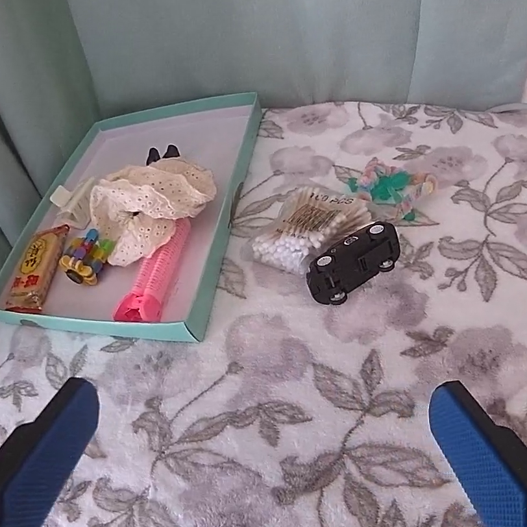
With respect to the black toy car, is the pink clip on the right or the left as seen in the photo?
Left.
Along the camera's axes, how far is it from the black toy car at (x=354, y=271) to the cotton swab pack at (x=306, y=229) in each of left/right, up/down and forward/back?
Left 1.3 inches, up 1.2 inches, forward 0.4 inches.
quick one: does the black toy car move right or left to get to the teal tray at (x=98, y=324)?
Left.
